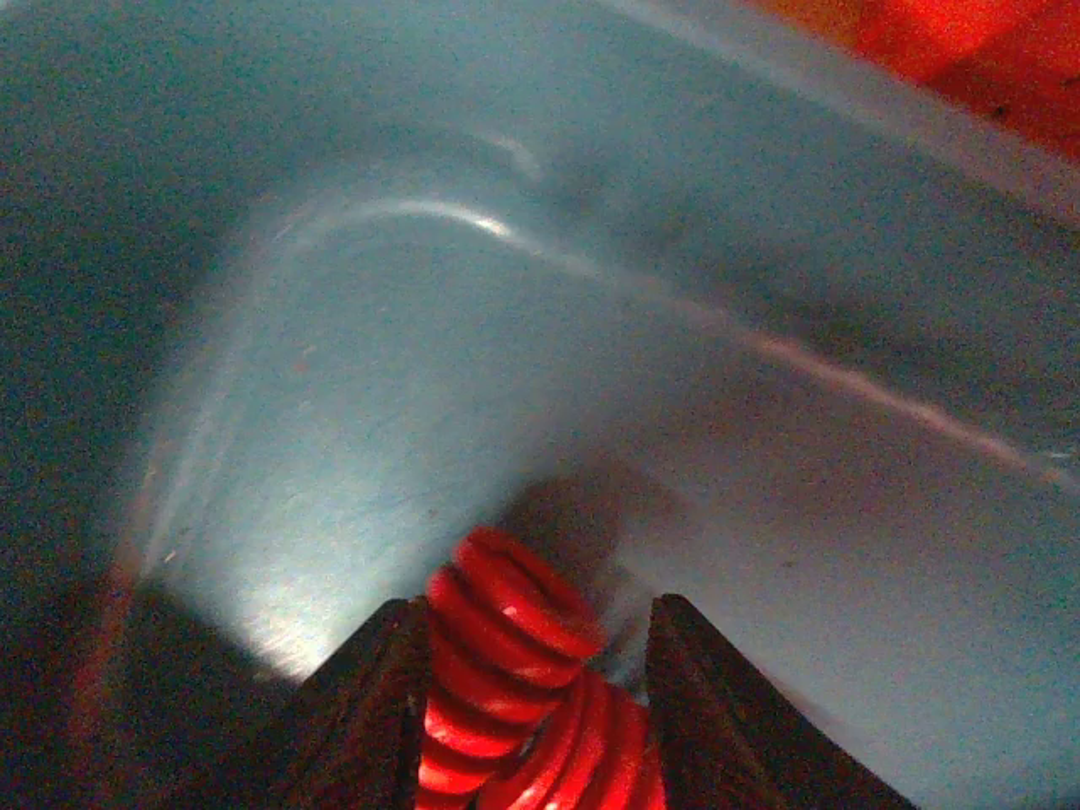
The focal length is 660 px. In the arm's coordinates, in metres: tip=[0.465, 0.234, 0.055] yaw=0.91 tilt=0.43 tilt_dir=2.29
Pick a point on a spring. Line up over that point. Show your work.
Spring: pixel (515, 633)
Where the gripper would land: (536, 605)
Error right in the image ≈ -0.003 m
Error up in the image ≈ -0.004 m
Image right, in the arm's axes = (cos(yaw), sin(yaw)) = (cos(0.91), sin(0.91)) = (0.614, 0.790)
Image up, in the arm's axes = (-sin(yaw), cos(yaw)) = (-0.790, 0.614)
Move = error right × image right + error up × image up = -0.003 × (0.614, 0.790) + (-0.004) × (-0.790, 0.614) = (0.001, -0.005) m
Target = tip + move = (0.465, 0.234) + (0.001, -0.005) = (0.466, 0.229) m
Length of the move = √(0.001² + (-0.005)²) = 0.005 m
Already lined up (within 0.02 m)? 0.005 < 0.02, so yes
